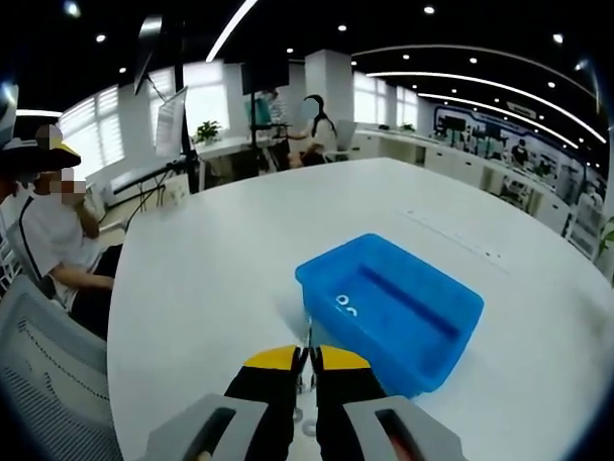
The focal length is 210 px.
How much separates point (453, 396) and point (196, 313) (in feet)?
0.941

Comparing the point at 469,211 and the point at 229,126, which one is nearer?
the point at 469,211

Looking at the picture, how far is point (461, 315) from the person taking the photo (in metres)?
0.167

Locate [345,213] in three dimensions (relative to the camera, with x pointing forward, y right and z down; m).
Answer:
(0.433, 0.080, -0.034)

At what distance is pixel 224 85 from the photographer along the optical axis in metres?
3.333

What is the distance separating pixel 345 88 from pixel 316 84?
58.7 centimetres

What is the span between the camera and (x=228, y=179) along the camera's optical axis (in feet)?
8.613

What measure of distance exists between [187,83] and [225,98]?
89.8 centimetres

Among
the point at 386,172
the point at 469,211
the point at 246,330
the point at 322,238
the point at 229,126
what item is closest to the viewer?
the point at 246,330

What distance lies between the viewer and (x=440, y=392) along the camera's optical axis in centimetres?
12.1

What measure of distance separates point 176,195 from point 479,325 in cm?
65.4

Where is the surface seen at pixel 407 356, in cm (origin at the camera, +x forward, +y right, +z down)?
(16.1, 9.6, 11.8)

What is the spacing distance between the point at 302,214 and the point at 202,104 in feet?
13.972

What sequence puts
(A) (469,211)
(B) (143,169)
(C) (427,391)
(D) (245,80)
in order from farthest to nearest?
(D) (245,80)
(B) (143,169)
(A) (469,211)
(C) (427,391)

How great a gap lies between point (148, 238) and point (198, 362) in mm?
336

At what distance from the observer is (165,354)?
0.519 ft

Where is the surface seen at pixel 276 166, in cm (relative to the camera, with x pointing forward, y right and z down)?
(226.3, -33.6, -70.8)

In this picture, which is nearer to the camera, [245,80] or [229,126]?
[245,80]

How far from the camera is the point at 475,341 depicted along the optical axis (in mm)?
159

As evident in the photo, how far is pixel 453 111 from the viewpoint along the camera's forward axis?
15.372 ft

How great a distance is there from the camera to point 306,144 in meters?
2.188

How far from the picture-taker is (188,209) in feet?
1.585

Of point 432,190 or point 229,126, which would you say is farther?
point 229,126
